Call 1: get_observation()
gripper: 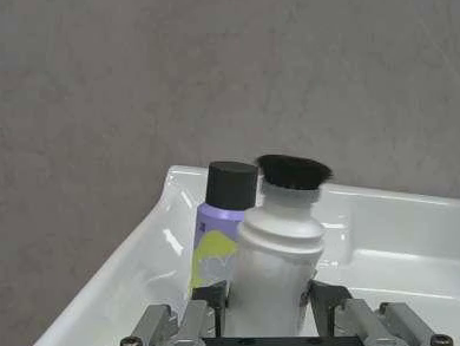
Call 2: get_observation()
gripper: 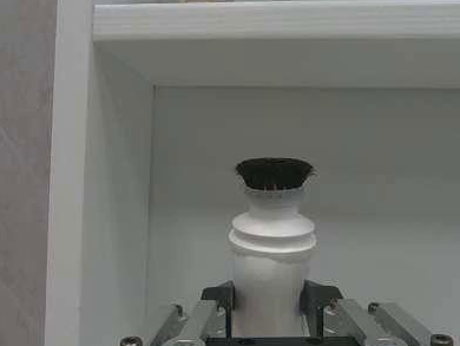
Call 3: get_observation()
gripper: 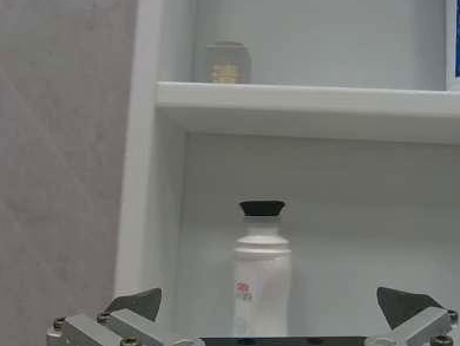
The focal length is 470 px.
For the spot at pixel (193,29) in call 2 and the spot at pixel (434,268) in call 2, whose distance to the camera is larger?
the spot at pixel (434,268) in call 2
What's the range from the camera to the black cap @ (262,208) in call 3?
approx. 0.332 m
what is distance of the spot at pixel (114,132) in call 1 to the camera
approx. 0.551 m
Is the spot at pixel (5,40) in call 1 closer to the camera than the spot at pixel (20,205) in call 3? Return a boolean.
false
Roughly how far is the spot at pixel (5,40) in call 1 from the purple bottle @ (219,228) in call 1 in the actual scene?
approx. 0.391 m
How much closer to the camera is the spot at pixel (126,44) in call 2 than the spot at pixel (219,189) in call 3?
0.179 m
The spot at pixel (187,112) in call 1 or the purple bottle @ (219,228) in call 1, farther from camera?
the spot at pixel (187,112) in call 1
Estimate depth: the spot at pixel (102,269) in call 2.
approx. 0.231 m
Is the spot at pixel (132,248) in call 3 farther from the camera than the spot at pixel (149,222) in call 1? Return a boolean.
false
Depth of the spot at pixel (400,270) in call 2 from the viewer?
approx. 0.274 m
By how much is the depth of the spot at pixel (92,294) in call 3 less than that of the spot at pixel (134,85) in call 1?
0.130 m
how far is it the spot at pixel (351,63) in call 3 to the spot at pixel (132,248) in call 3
approx. 0.229 m
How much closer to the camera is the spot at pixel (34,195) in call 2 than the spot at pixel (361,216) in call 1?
0.205 m
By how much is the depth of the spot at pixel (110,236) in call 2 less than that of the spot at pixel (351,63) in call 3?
0.144 m
